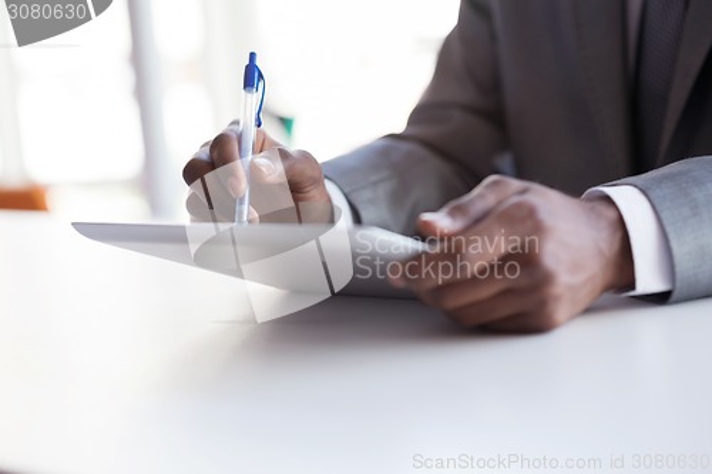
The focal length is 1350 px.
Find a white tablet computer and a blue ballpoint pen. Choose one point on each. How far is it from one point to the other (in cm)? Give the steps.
White tablet computer: at (272, 254), depth ≈ 89.9 cm
Blue ballpoint pen: at (249, 128), depth ≈ 103.2 cm
Difference in the image plane ≈ 9.8 cm
Depth difference = 103.2 - 89.9 = 13.3 cm
Straight-line distance = √(difference in the image plane² + depth difference²) = √(9.8² + 13.3²) = 16.5 cm
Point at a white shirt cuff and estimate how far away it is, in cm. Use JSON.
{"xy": [641, 238], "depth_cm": 92.0}
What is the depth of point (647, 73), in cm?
129.1
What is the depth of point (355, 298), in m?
1.015
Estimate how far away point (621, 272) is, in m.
0.928
